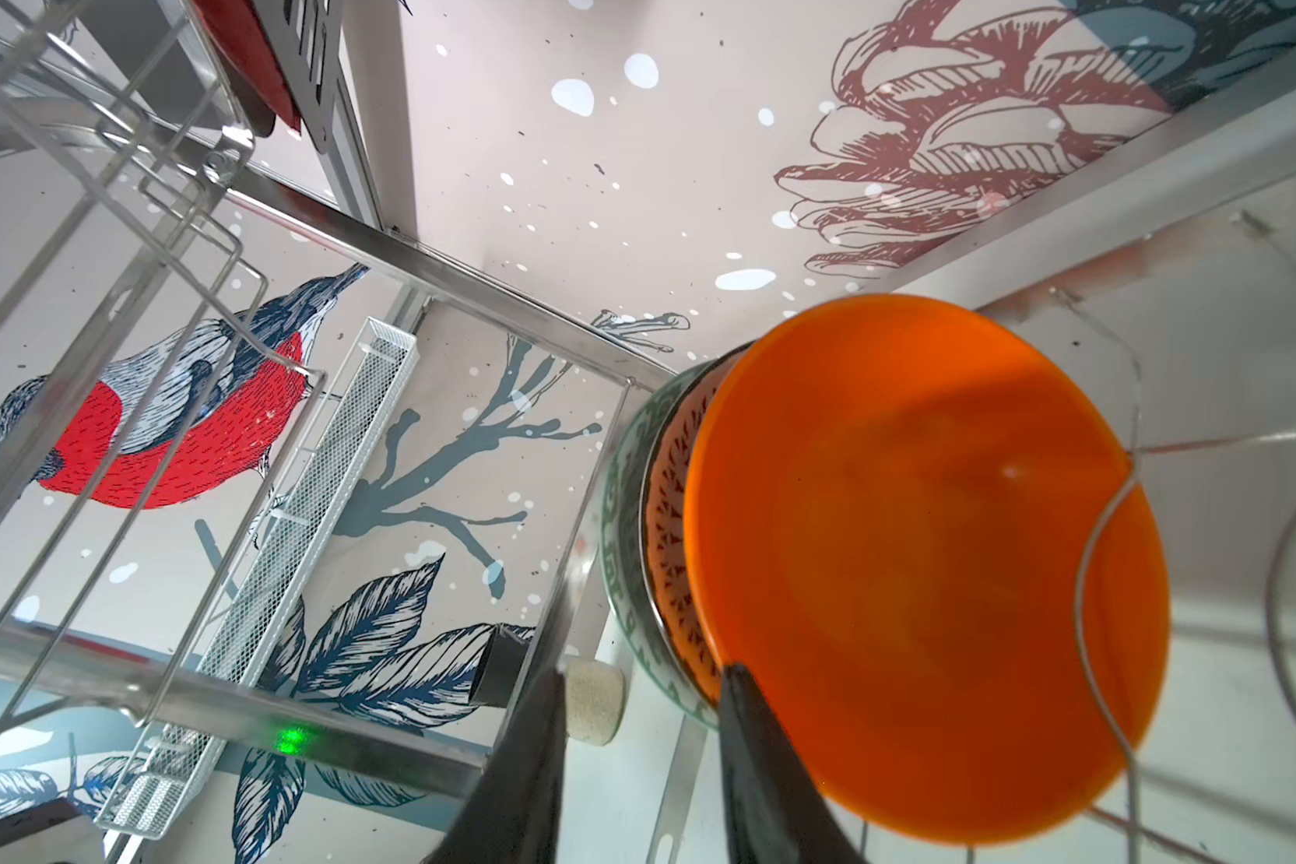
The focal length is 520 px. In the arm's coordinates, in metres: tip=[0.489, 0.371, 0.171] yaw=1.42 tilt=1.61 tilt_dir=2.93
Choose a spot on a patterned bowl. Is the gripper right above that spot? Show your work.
Patterned bowl: pixel (672, 599)
Where the gripper would land: (867, 790)
Gap right in the image ≈ -0.012 m
Gap up in the image ≈ 0.042 m
Image right, in the arm's axes = (cos(yaw), sin(yaw)) = (cos(1.42), sin(1.42)) = (0.150, 0.989)
Image up, in the arm's axes = (-sin(yaw), cos(yaw)) = (-0.989, 0.150)
Move = gap right × image right + gap up × image up = -0.012 × (0.150, 0.989) + 0.042 × (-0.989, 0.150) = (-0.043, -0.006) m
Target = tip + move = (0.489, 0.371) + (-0.043, -0.006) = (0.446, 0.365) m
Distance to move = √((-0.043)² + (-0.006)²) = 0.043 m
Lined up (within 0.02 m)? 0.043 ≥ 0.02, so no
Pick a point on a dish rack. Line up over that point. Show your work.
Dish rack: pixel (179, 710)
Where the gripper would land: (867, 790)
Gap right in the image ≈ -0.130 m
Gap up in the image ≈ 0.048 m
Image right, in the arm's axes = (cos(yaw), sin(yaw)) = (cos(1.42), sin(1.42)) = (0.150, 0.989)
Image up, in the arm's axes = (-sin(yaw), cos(yaw)) = (-0.989, 0.150)
Move = gap right × image right + gap up × image up = -0.130 × (0.150, 0.989) + 0.048 × (-0.989, 0.150) = (-0.067, -0.121) m
Target = tip + move = (0.489, 0.371) + (-0.067, -0.121) = (0.422, 0.250) m
Distance to move = √((-0.067)² + (-0.121)²) = 0.138 m
Already lined up (within 0.02 m)? 0.138 ≥ 0.02, so no
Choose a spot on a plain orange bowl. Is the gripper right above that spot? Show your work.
Plain orange bowl: pixel (911, 466)
Where the gripper would land: (867, 790)
Gap right in the image ≈ 0.045 m
Gap up in the image ≈ 0.061 m
Image right, in the arm's axes = (cos(yaw), sin(yaw)) = (cos(1.42), sin(1.42)) = (0.150, 0.989)
Image up, in the arm's axes = (-sin(yaw), cos(yaw)) = (-0.989, 0.150)
Move = gap right × image right + gap up × image up = 0.045 × (0.150, 0.989) + 0.061 × (-0.989, 0.150) = (-0.054, 0.054) m
Target = tip + move = (0.489, 0.371) + (-0.054, 0.054) = (0.435, 0.425) m
Distance to move = √((-0.054)² + 0.054²) = 0.076 m
Lined up (within 0.02 m)? 0.076 ≥ 0.02, so no
